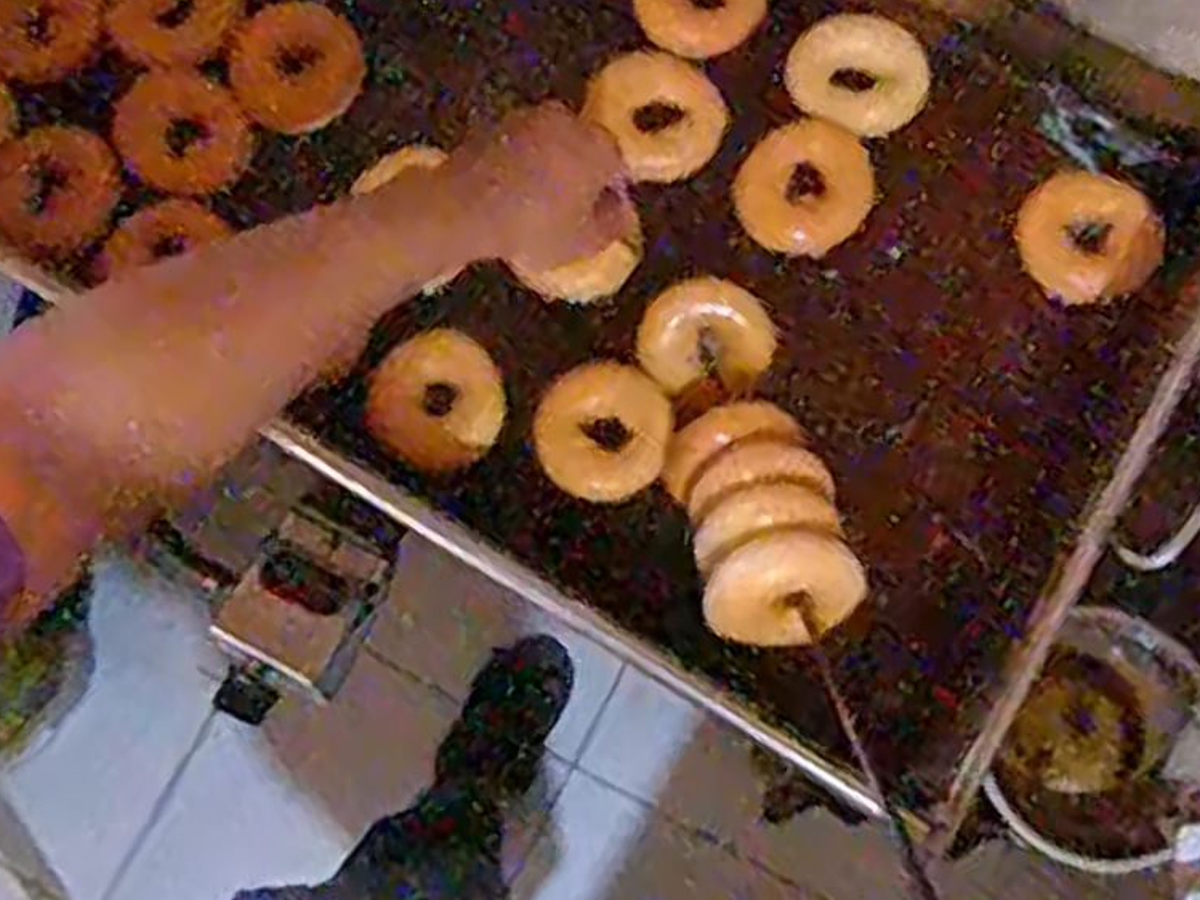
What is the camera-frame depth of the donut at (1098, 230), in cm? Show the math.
Opposite edges: (1013, 238), (1164, 238)
True span parallel to the image plane ≈ 9.8 cm
Span in the image = 1164 - 1013 = 151 px
Focal length ≈ 1290 px
Depth = focal length · true span / span in the image = 1290 · 9.8 / 151 = 83.7 cm
